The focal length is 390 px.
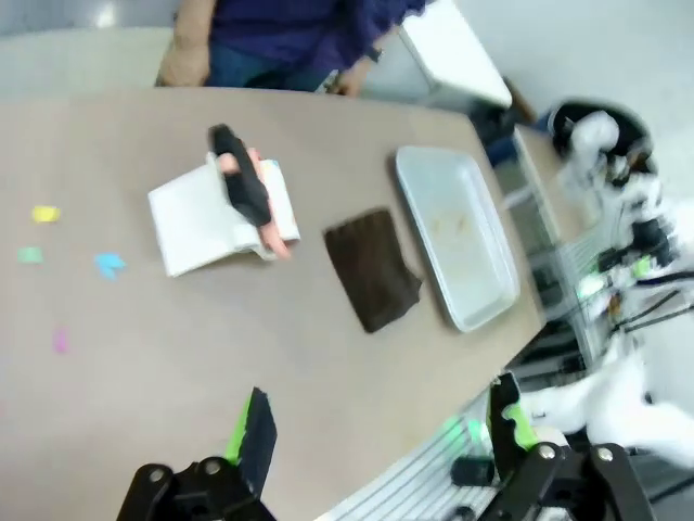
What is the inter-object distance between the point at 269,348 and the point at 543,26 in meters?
3.544

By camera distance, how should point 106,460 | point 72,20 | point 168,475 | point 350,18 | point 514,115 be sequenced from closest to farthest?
1. point 168,475
2. point 106,460
3. point 350,18
4. point 72,20
5. point 514,115

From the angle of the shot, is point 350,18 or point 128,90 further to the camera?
point 350,18

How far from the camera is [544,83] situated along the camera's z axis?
10.370ft

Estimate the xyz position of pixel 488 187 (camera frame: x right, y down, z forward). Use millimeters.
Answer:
(368, -207, 968)

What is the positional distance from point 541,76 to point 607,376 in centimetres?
343.0

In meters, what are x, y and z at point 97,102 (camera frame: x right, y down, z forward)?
(-0.314, -0.206, 0.393)

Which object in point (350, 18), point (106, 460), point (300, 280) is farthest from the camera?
point (350, 18)

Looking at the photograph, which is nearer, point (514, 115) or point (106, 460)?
point (106, 460)

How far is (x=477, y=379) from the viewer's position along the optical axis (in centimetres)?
70.6

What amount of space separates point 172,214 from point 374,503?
60.2cm

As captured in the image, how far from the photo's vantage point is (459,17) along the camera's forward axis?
1403 millimetres

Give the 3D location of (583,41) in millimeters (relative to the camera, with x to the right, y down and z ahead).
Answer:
(2166, -2057, 2718)

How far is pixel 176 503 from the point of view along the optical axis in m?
0.079

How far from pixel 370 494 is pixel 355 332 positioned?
1.110 ft

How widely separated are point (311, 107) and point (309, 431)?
50.3cm

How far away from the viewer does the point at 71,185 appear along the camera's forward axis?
13.98 inches

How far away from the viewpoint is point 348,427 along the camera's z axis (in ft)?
1.626

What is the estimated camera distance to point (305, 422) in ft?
1.507

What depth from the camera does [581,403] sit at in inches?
29.27

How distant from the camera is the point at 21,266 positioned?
0.300 meters

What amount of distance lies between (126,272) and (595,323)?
2192mm
